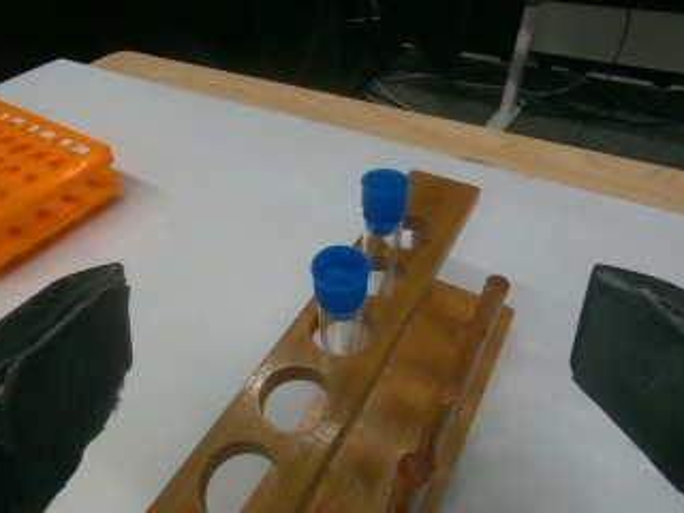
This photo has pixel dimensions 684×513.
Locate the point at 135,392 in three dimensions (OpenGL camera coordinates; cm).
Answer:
(-11.0, -7.2, -23.8)

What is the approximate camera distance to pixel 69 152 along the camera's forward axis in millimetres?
323

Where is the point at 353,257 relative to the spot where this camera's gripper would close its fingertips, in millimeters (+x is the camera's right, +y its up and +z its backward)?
(4, 6, -20)

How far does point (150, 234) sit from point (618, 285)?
313 mm

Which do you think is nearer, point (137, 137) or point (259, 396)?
point (259, 396)

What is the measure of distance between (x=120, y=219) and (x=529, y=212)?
0.994ft

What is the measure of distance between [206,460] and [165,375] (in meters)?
0.130

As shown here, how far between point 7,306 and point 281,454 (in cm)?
24.7

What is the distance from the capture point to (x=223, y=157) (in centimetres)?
40.4

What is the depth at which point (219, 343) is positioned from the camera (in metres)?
0.262

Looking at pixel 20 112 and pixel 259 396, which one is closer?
pixel 259 396

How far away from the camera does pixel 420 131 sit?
47.3cm

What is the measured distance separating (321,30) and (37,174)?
1.393 meters

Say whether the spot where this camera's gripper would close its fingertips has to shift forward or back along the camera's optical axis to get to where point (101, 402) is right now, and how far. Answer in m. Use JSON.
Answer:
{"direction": "back", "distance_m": 0.039}

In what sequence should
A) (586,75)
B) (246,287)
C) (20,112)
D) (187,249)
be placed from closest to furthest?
(246,287)
(187,249)
(20,112)
(586,75)

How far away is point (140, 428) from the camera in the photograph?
0.224 meters

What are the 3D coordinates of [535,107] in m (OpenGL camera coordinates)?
(0.705, 0.547, -1.767)

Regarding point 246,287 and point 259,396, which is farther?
point 246,287

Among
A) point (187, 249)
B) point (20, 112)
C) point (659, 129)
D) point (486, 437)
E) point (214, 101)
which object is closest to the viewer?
point (486, 437)

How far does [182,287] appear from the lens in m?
0.292

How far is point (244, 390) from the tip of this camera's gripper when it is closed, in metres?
0.058

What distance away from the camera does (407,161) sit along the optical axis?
396mm

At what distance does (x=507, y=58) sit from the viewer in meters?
2.066

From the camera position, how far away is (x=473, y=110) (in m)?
1.784

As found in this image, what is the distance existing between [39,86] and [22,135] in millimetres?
234

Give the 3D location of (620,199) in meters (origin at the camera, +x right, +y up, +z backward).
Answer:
(0.202, 0.041, -0.355)

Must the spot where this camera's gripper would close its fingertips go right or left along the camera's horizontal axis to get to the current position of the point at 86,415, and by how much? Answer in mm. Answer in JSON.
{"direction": "left", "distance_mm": 39}
